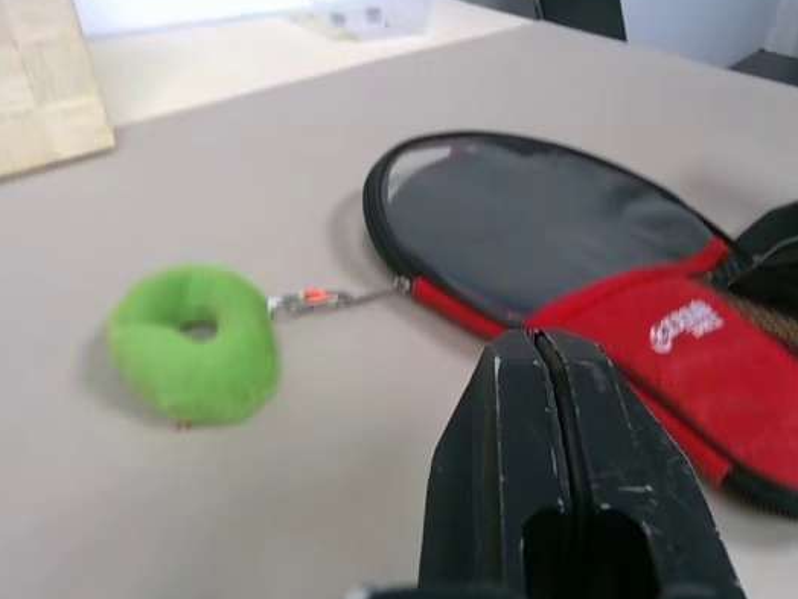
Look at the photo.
[INFO] camera-to-fuzzy green ball distance: 0.192 m.
[INFO] the fuzzy green ball width: 0.052 m.
